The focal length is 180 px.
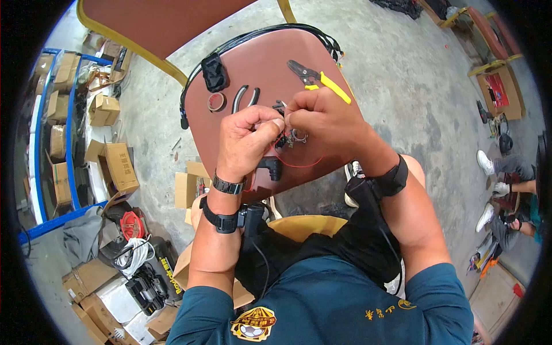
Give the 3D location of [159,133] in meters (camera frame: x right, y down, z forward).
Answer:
(-0.785, -0.275, 0.931)

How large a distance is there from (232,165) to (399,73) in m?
0.987

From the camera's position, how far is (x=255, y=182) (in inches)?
15.20

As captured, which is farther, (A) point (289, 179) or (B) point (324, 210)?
(B) point (324, 210)

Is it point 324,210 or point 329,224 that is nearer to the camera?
point 329,224

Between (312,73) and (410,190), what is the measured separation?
300 millimetres

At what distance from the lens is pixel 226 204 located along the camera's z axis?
0.265m

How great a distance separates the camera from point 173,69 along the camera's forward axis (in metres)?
0.368

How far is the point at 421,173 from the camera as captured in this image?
10.45 inches

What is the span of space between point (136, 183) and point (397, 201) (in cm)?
149.9

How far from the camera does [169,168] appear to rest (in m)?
0.951

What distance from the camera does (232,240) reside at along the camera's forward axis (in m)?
0.294

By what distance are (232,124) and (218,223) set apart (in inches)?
6.26

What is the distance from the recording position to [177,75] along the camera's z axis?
393mm

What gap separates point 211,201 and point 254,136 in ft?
0.414

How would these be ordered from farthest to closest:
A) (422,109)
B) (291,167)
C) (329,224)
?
(422,109) → (329,224) → (291,167)

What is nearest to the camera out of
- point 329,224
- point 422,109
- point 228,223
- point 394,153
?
point 394,153

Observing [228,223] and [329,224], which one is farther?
[329,224]

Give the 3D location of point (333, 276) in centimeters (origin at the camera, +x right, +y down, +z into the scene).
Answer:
(10.9, 20.7, 30.8)

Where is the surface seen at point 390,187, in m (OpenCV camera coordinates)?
(0.157, 0.016, 0.217)

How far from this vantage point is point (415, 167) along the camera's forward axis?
26.9 centimetres

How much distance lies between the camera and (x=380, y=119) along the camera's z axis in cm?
73.0

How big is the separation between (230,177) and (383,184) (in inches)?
8.70
